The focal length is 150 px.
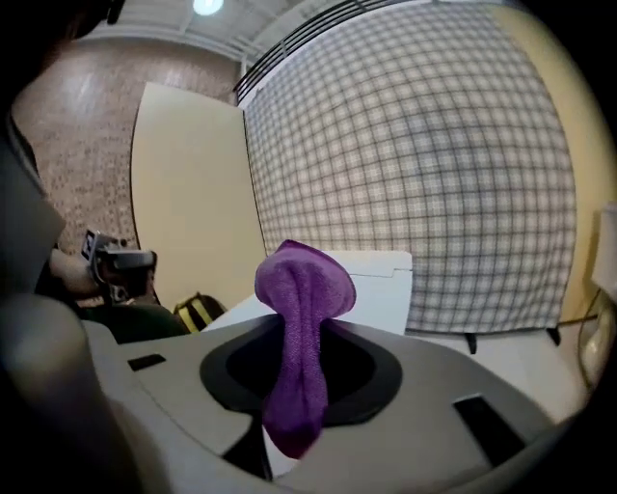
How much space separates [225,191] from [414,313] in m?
1.394

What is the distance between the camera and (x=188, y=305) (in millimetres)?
539

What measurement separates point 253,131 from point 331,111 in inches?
29.94

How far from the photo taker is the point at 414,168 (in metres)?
0.458

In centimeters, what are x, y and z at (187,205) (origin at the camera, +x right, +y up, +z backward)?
(-76.4, 25.1, -75.6)

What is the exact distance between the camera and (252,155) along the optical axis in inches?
42.10

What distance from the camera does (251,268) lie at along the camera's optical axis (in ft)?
3.675

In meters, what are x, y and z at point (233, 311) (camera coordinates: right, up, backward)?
(-0.196, -0.176, -0.343)

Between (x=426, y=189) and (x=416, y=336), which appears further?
(x=416, y=336)

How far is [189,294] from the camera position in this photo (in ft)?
2.397

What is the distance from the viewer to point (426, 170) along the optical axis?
0.432m

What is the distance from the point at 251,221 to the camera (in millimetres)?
1142

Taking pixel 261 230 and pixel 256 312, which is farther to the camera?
pixel 261 230

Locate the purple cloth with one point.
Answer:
[303, 285]

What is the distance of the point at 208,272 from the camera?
2.799ft

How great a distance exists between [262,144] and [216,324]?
116.9 cm

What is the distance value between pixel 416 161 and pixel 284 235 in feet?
2.843

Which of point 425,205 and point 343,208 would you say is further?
point 343,208
